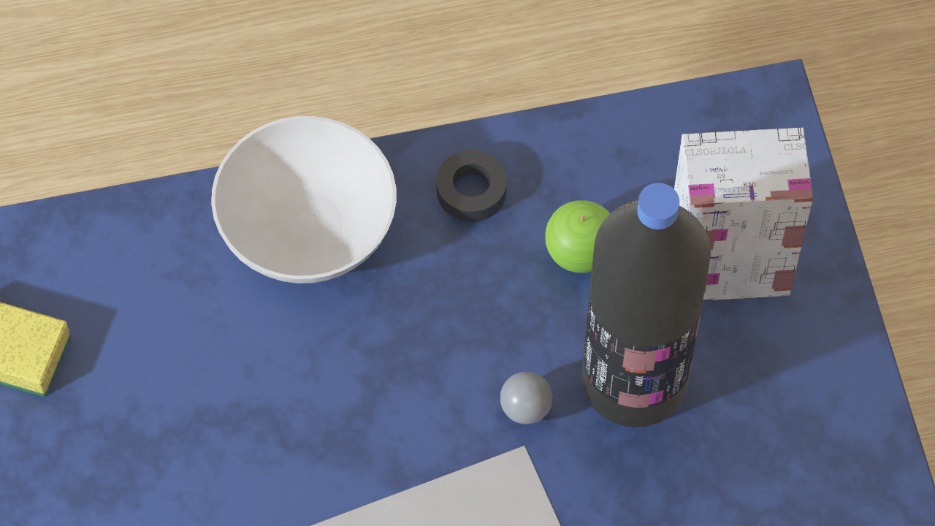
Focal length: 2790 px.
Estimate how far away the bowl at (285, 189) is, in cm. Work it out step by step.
True size ≈ 15.0 cm
Edges: (223, 158), (383, 238)
Apparent size = √((383 − 223)² + (238 − 158)²) = 179 px
Distance from the camera = focal length × true size / apparent size = 2790 × 15.0 / 179 = 233.8 cm
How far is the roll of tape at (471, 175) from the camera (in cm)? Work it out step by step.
True size ≈ 6.4 cm
Edges: (471, 150), (471, 221)
Apparent size = 221 − 150 = 71 px
Distance from the camera = focal length × true size / apparent size = 2790 × 6.4 / 71 = 251.5 cm
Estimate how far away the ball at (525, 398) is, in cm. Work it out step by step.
True size ≈ 4.2 cm
Edges: (508, 416), (544, 379)
Apparent size = √((544 − 508)² + (416 − 379)²) = 52 px
Distance from the camera = focal length × true size / apparent size = 2790 × 4.2 / 52 = 225.3 cm
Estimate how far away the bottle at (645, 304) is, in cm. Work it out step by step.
True size ≈ 8.6 cm
Edges: (589, 295), (700, 314)
Apparent size = √((700 − 589)² + (314 − 295)²) = 113 px
Distance from the camera = focal length × true size / apparent size = 2790 × 8.6 / 113 = 212.3 cm
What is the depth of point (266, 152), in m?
2.37
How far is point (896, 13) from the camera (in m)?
3.25
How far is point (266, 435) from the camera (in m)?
2.28
